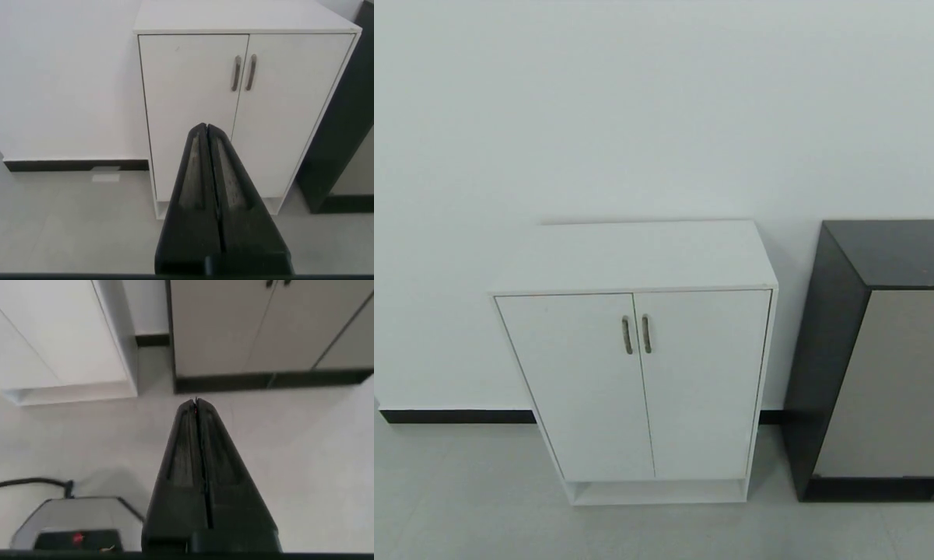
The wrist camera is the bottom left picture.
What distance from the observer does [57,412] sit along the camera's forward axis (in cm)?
115.4

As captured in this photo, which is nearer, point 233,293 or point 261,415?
point 233,293

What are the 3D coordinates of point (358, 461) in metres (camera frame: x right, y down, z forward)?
(0.707, 0.173, 1.067)

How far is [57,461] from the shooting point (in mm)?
1072

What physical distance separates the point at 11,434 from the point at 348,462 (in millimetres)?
1465

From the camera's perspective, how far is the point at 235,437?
1.09 m

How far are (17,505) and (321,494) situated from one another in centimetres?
123.5

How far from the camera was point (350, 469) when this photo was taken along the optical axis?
1.05m

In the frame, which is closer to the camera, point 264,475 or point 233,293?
point 233,293

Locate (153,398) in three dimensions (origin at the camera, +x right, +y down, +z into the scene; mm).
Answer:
(-155, -100, 1178)

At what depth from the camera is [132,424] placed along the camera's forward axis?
1.13m

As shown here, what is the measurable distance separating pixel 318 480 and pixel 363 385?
518mm

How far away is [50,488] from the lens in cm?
103.9

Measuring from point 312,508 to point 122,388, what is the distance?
0.95 m

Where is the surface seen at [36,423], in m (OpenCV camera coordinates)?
(-0.693, 0.016, 1.134)

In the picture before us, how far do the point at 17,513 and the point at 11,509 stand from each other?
0.104 ft

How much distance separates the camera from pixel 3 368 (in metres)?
0.90

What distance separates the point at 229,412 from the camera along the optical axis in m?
1.13

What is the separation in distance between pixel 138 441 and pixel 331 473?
31.98 inches

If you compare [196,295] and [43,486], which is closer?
[196,295]

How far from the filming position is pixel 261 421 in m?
1.12
